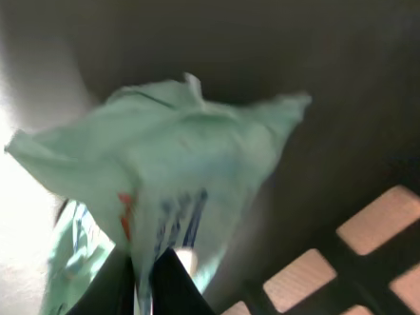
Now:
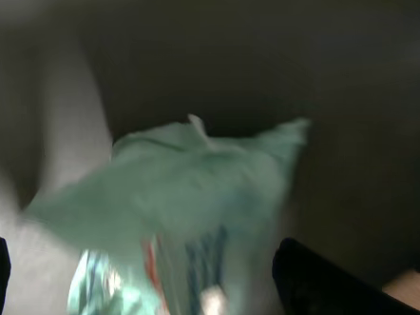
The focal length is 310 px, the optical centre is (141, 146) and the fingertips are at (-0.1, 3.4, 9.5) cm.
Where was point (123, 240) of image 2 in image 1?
[99, 189]
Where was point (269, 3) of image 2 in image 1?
out of view
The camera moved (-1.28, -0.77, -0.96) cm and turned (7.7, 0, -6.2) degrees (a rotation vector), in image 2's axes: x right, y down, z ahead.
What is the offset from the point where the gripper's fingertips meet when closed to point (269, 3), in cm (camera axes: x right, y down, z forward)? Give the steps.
Same point in image 1: out of view, so can't triangulate
Depth by eye ≈ 8.6 cm
Right of the camera = (x − centre x) × depth / focal length = (269 − 141) × 8.6 / 310 = 3.6 cm
Down from the camera = (y − centre y) × depth / focal length = (3 − 146) × 8.6 / 310 = -4.0 cm
From the fingertips = (right, down, depth) − fingertips = (3.6, -4.0, 8.6) − (-0.1, 3.4, 9.5) = (3.7, -7.4, -0.9) cm
Between the fingers? no
